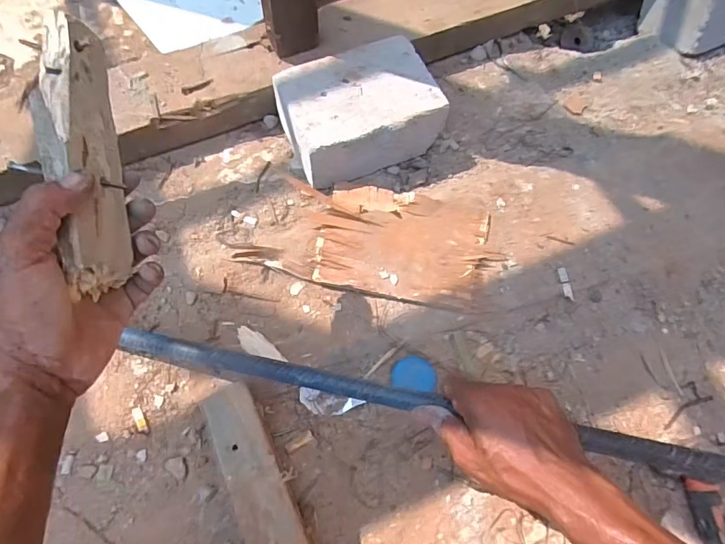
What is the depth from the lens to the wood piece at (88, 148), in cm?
30.5
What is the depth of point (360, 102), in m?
0.603
